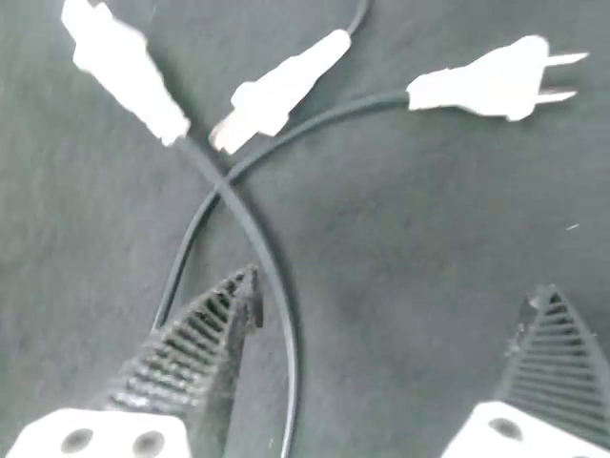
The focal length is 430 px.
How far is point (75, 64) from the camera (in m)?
0.162
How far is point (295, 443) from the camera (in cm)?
15.3
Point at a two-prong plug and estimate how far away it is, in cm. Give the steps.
Position in the image: (491, 82)
Endpoints: (488, 53), (513, 121)
Apparent span = sqrt((513 - 488)^2 + (121 - 53)^2) = 72 px
Actual span: about 2.6 cm
Distance from the camera = focal length * actual span / apparent span = 430 * 2.6 / 72 = 15.5 cm
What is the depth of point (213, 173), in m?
0.159
